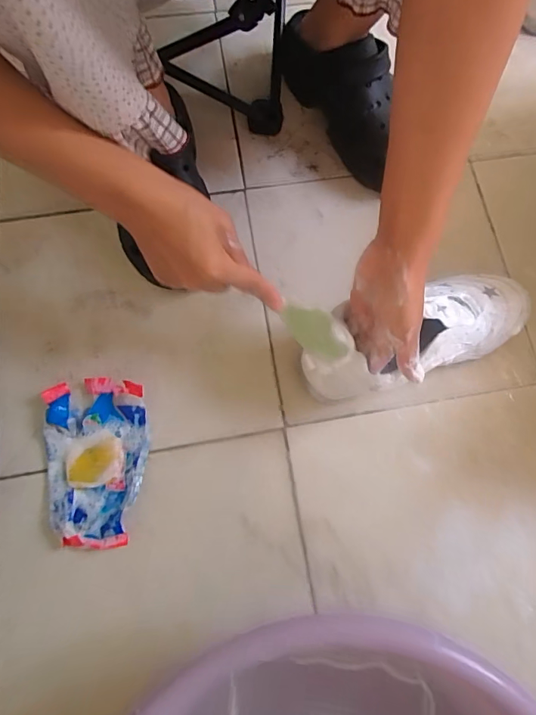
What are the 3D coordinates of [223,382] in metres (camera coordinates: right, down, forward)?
(-0.049, 0.028, 0.483)

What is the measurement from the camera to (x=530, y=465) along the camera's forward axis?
1.493 ft

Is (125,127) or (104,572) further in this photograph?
(104,572)

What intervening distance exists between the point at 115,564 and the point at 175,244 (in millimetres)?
328

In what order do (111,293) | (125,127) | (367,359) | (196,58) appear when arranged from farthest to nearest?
(196,58), (111,293), (367,359), (125,127)

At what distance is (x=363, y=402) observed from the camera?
1.535 feet

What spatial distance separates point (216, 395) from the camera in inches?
18.89

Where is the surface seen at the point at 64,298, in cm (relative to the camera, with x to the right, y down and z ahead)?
(-23.4, -6.8, 50.9)

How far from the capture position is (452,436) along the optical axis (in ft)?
1.52

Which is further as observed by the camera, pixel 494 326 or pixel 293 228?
pixel 293 228

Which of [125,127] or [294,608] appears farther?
[294,608]

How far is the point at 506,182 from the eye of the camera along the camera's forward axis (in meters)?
0.55

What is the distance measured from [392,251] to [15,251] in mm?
443

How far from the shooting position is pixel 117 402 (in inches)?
18.33

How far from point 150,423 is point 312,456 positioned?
17.6 cm

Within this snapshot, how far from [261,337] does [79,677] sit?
0.37m

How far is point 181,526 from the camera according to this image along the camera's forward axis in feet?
1.48

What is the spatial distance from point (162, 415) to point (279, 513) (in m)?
0.16

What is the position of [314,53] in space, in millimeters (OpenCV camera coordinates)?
(66, -429, 592)

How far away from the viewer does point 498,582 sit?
0.43m

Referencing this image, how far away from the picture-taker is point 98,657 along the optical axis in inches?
16.58

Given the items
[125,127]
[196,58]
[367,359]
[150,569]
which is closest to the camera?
[125,127]

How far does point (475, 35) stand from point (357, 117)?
0.871ft
